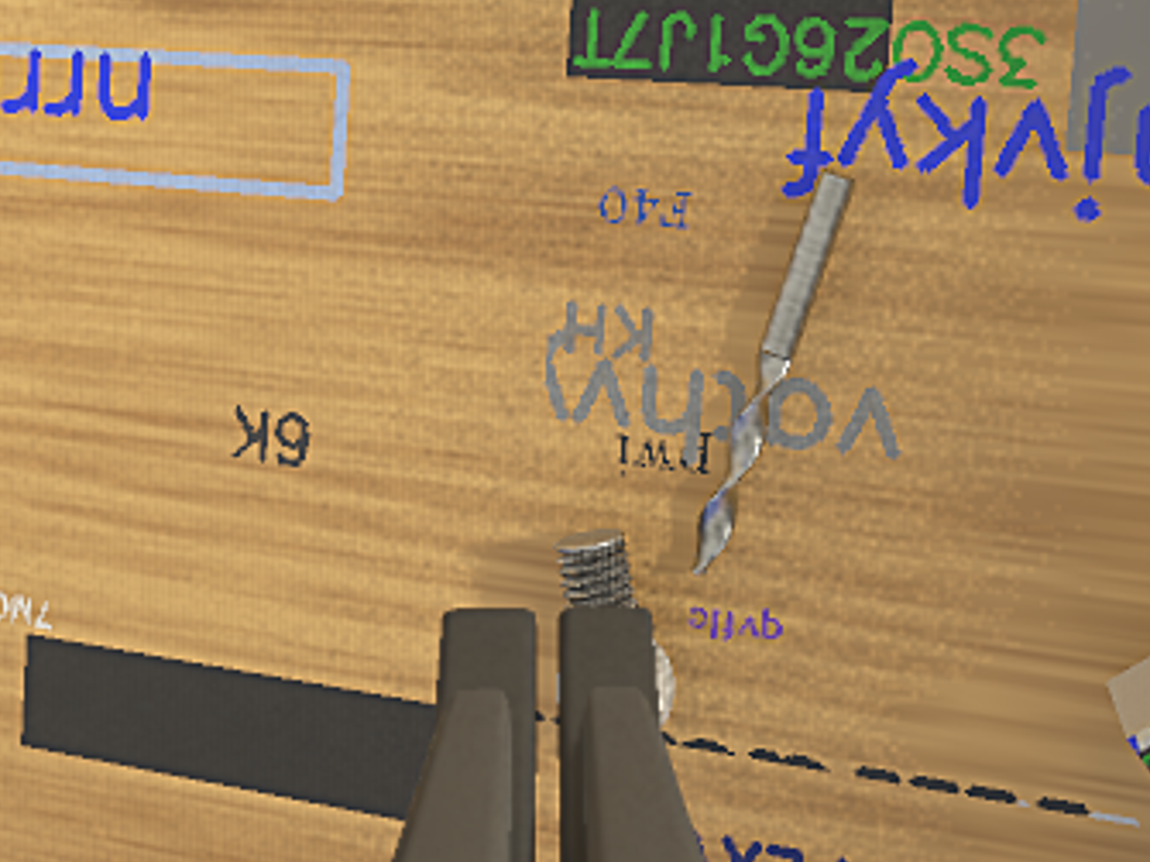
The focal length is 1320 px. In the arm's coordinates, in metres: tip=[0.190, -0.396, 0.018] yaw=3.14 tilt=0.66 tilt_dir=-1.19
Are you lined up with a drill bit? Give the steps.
Drill bit: pixel (774, 355)
Where the gripper would land if lowered vertically: (732, 435)
Offset right in the picture ≈ 0.007 m
Offset up in the picture ≈ 0.013 m
Picture right, in the arm's axes = (cos(yaw), sin(yaw)) = (cos(3.14), sin(3.14)) = (-1.000, 0.002)
Picture up, in the arm's axes = (-sin(yaw), cos(yaw)) = (-0.002, -1.000)
Move = offset right * picture right + offset up * picture up = 0.007 * (-1.000, 0.002) + 0.013 * (-0.002, -1.000) = (-0.007, -0.013) m
New position = tip + move = (0.190, -0.396) + (-0.007, -0.013) = (0.183, -0.409) m
Distance to move = sqrt((-0.007)^2 + (-0.013)^2) = 0.015 m
Lined up (within 0.02 m)? 0.015 < 0.02, so yes
